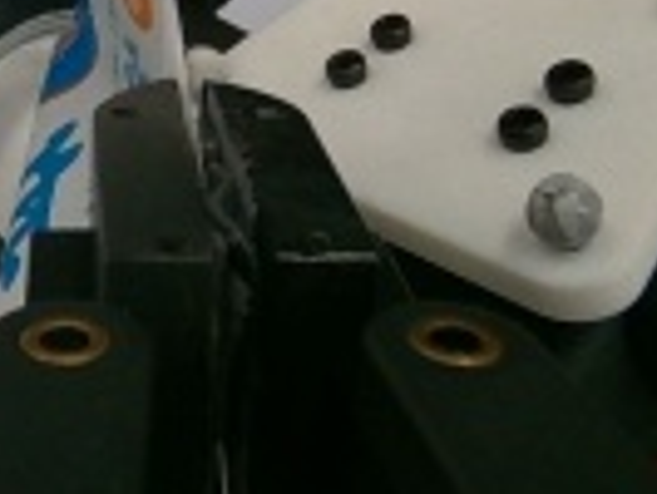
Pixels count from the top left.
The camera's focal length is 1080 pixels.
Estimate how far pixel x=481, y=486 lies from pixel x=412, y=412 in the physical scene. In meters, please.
0.008 m.
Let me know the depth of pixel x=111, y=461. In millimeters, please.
63 mm.
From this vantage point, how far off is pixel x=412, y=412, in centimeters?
7.1 cm.
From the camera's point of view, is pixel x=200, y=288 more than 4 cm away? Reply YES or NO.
YES.
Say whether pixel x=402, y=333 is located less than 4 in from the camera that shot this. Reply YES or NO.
YES.
